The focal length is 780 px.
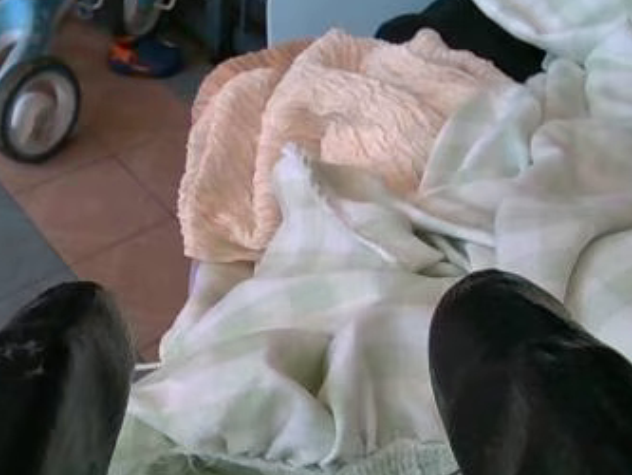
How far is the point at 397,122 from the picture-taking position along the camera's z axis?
299mm

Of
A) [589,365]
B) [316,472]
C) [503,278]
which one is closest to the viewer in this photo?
[589,365]

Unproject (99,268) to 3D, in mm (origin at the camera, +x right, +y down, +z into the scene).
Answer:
(-301, 44, 1050)

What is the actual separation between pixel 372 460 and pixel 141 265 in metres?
0.915

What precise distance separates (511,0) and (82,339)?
0.346 m

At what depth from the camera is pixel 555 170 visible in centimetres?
26.9

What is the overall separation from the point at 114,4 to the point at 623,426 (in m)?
1.431

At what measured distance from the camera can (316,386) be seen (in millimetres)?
199

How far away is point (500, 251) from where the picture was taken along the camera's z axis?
22.2cm

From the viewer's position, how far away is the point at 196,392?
0.193 metres

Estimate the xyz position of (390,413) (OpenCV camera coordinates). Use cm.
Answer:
(1.8, 4.3, 19.1)

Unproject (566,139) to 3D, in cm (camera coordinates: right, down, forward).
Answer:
(8.8, -3.4, 28.5)

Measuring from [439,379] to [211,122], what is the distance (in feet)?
0.761

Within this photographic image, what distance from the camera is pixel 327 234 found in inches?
9.82

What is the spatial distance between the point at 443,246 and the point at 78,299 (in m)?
0.166

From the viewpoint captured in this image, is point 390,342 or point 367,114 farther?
point 367,114

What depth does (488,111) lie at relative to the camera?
29.7cm

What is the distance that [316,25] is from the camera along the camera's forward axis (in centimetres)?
46.1

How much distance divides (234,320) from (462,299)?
0.458ft

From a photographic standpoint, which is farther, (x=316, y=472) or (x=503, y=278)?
(x=316, y=472)

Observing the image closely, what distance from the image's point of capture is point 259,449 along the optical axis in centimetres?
18.6

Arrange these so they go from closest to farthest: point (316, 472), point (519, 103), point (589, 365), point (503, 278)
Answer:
point (589, 365)
point (503, 278)
point (316, 472)
point (519, 103)

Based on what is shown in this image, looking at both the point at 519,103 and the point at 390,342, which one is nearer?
the point at 390,342
